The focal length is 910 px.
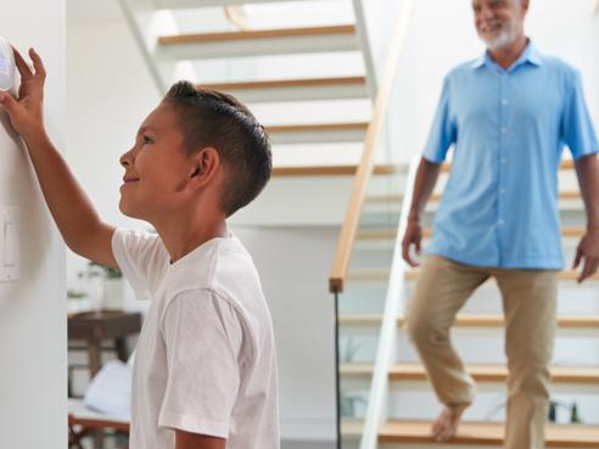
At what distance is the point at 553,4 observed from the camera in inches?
233

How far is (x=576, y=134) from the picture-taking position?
9.67ft

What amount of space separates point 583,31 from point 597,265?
3.36 m

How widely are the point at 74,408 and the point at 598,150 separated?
3415 millimetres

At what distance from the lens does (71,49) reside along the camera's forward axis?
7.17 m

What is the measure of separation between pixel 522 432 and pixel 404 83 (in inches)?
90.8

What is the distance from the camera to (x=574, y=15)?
19.3 ft

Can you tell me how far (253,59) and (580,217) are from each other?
2.07 m

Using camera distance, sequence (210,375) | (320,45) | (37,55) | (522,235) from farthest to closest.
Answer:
(320,45), (522,235), (37,55), (210,375)

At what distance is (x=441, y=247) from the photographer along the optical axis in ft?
9.86

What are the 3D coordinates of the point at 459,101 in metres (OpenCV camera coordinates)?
(0.54, -0.42, 3.07)

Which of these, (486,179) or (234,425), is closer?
(234,425)

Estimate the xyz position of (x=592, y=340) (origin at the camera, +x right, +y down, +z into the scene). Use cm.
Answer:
(177, 70, 549)

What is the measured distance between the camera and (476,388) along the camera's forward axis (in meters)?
3.58

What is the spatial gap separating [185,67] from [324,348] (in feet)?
8.01

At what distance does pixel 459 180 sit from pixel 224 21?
2.15 meters

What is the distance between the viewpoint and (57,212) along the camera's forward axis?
1514 mm

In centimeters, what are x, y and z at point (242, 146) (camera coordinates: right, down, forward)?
(-8, -12, 135)

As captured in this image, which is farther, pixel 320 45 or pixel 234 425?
pixel 320 45

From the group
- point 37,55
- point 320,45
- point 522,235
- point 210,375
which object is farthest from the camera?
point 320,45

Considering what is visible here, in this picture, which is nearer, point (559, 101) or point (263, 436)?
point (263, 436)

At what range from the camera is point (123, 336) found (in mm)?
6711

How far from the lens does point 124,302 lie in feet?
22.8
